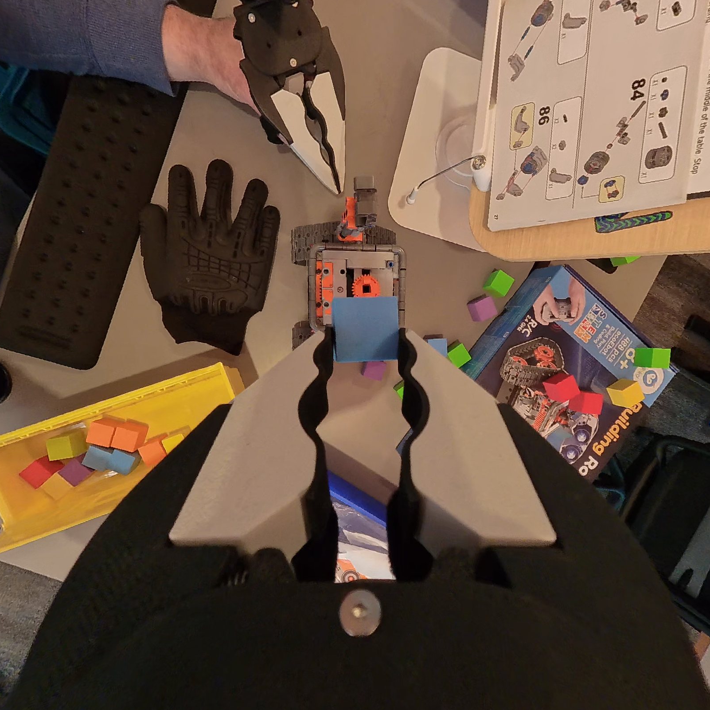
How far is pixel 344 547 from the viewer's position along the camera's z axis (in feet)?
1.31

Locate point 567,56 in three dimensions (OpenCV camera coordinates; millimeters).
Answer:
(157, -218, 266)

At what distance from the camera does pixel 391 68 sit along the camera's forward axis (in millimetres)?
459

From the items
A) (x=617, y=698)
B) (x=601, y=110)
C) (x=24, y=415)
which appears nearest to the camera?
(x=617, y=698)

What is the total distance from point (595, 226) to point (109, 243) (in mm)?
485

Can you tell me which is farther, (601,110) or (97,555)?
(601,110)

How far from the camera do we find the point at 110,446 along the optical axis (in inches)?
16.71

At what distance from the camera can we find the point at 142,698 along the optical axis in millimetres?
41

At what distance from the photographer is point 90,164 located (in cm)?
40.8

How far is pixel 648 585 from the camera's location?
54 mm

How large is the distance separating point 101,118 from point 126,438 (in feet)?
1.16

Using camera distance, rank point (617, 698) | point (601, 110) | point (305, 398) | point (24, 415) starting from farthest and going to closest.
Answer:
1. point (24, 415)
2. point (601, 110)
3. point (305, 398)
4. point (617, 698)

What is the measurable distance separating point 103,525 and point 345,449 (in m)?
0.43

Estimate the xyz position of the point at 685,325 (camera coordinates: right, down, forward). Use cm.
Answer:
(162.3, -14.0, 170.8)

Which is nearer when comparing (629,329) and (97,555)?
(97,555)

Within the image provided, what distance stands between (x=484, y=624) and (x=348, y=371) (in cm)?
43.1

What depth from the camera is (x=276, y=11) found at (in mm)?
321

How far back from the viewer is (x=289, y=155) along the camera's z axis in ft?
1.49

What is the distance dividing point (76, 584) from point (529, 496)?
79 mm

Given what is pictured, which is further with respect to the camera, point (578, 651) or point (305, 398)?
point (305, 398)

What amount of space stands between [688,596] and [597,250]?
132.8 cm

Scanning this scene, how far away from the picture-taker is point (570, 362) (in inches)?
17.61

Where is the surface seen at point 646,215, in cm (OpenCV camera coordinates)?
(20.3, -9.6, 24.6)
